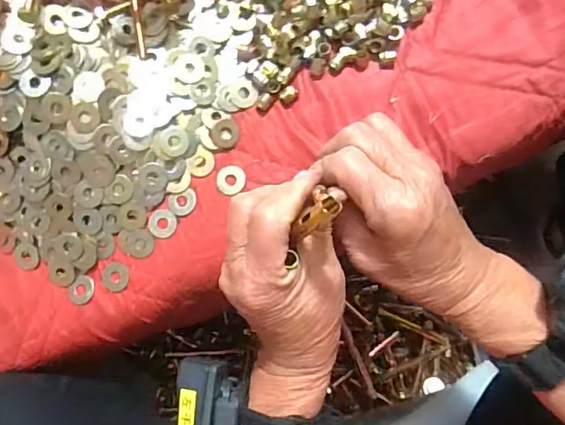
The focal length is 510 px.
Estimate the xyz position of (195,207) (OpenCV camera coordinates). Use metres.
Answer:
(-0.066, -0.004, 0.374)

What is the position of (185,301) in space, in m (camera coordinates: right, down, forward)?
(-0.076, 0.069, 0.389)

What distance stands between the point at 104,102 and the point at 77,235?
0.102m

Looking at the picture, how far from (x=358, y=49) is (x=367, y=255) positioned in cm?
15.2

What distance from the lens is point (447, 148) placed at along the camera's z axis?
1.187 ft

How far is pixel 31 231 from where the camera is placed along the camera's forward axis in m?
0.373

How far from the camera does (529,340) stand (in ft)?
0.976

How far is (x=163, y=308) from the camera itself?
384 millimetres

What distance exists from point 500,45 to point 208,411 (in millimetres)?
308

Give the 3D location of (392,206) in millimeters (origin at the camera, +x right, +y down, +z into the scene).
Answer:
(58, -4, 277)

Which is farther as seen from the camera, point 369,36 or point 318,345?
point 369,36

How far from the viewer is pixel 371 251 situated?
305mm

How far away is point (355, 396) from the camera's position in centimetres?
57.2

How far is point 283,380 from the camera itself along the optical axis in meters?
0.307

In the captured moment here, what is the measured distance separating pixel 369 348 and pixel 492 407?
0.145m

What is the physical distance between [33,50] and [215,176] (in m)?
0.159

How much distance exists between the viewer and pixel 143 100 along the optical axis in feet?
1.184

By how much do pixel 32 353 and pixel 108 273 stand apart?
0.279 feet

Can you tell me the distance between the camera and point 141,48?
361 millimetres

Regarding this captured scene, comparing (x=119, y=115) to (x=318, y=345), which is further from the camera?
(x=119, y=115)

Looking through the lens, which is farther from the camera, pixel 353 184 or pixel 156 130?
pixel 156 130
